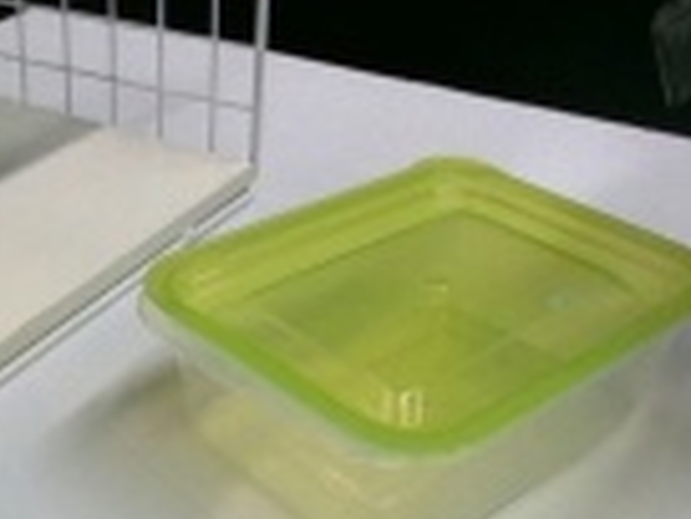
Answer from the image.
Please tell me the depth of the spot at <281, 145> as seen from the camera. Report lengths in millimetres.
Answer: 526 millimetres
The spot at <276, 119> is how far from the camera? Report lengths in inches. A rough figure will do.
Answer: 22 inches
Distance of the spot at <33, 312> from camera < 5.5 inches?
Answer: No
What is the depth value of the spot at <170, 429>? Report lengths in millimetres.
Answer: 326 millimetres
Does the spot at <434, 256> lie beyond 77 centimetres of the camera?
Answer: No
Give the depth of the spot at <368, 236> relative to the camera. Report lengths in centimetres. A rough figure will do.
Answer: 36 centimetres
